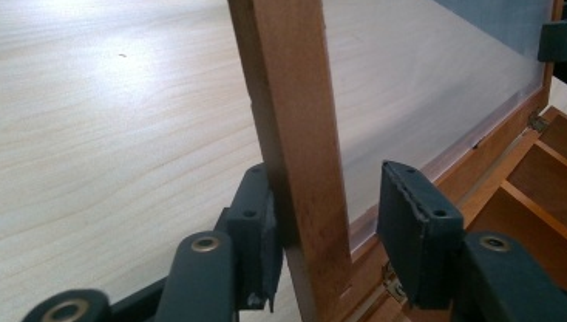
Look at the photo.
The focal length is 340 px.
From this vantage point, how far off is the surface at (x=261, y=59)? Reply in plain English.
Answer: The surface at (x=261, y=59) is at a depth of 6.6 cm.
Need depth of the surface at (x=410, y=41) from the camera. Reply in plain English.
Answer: Along the camera's viewing axis, the surface at (x=410, y=41) is 11.9 cm out.
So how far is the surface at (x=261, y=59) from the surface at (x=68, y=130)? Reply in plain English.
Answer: The 3D distance between the surface at (x=261, y=59) and the surface at (x=68, y=130) comes to 16.6 cm.
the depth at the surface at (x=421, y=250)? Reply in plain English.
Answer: The range from the camera to the surface at (x=421, y=250) is 7.0 cm.
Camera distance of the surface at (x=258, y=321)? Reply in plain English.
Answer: The distance between the lens and the surface at (x=258, y=321) is 14.5 cm.
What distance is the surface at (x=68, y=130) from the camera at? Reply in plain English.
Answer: The surface at (x=68, y=130) lies at roughly 18.8 cm from the camera.
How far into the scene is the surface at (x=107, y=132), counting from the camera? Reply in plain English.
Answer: From the lens, the surface at (x=107, y=132) is about 19.3 cm away.
